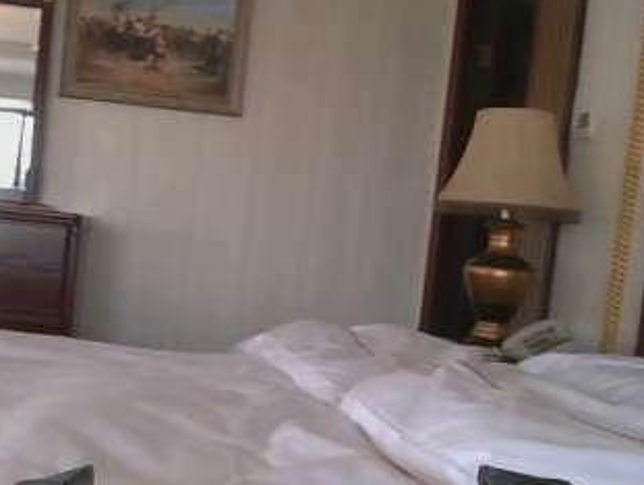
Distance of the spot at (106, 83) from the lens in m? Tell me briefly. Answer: Depth: 3.50 metres.
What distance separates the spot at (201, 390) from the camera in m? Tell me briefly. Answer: 1.16 metres from the camera.
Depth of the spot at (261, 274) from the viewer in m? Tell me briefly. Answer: It's roughly 3.68 metres from the lens.
